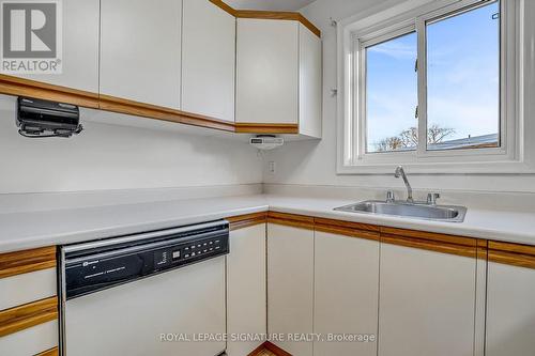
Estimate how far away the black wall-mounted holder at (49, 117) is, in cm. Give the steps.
Endpoints: (15, 116), (80, 119)
True size ≈ 26.4 cm
Size in the image = √((80 − 15)² + (119 − 116)²) = 65 px
Focal length ≈ 250 px
Distance from the camera = focal length × true size / size in the image = 250 × 26.4 / 65 = 101.5 cm
